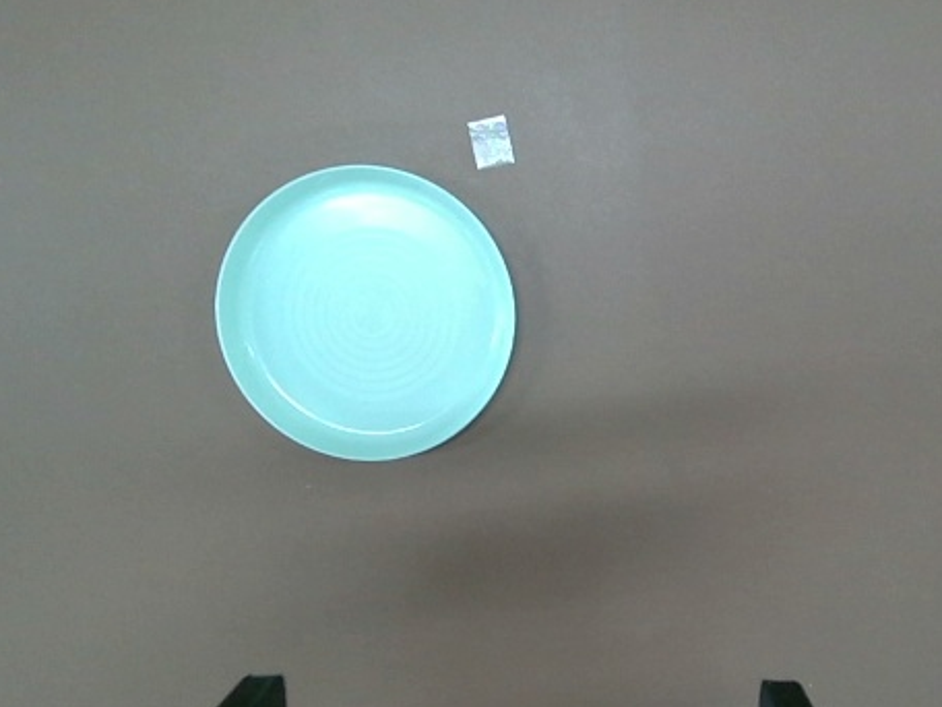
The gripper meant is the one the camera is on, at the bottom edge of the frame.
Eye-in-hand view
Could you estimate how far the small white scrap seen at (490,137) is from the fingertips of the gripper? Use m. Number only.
0.408
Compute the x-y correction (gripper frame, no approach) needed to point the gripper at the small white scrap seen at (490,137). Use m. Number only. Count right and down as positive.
[-0.044, -0.194]
